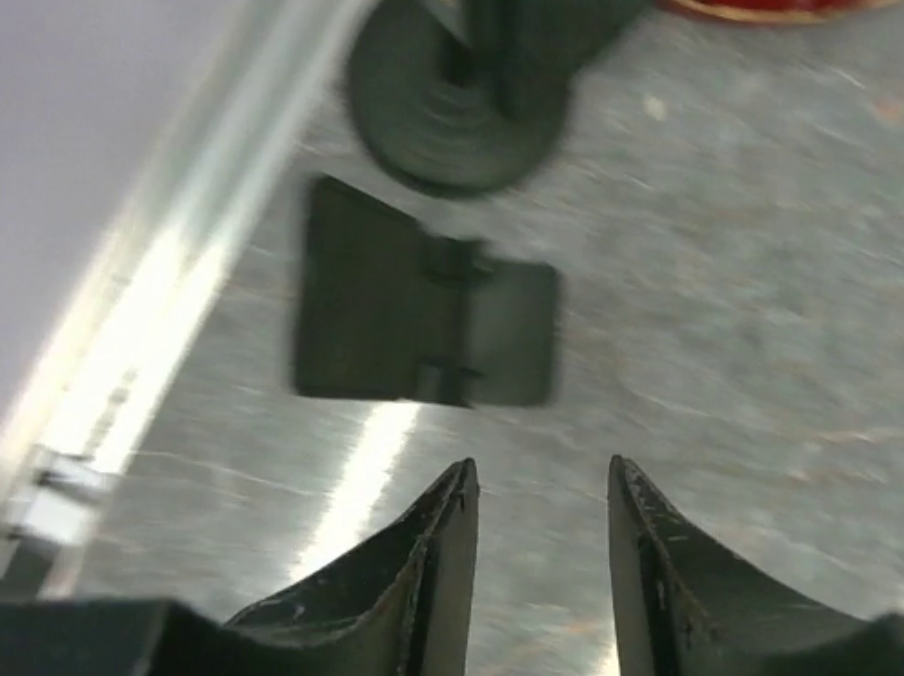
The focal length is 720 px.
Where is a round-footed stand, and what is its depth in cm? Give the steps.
Location: (433, 126)
Edges: (355, 47), (532, 169)
Size in pixels = √((532 − 355)² + (169 − 47)²) = 215 px
Physical size ≈ 10.1 cm
Distance from the camera = focal length × physical size / size in pixels = 720 × 10.1 / 215 = 33.8 cm
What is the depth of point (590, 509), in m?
0.357
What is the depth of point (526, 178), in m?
0.352
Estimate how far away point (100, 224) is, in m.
0.362
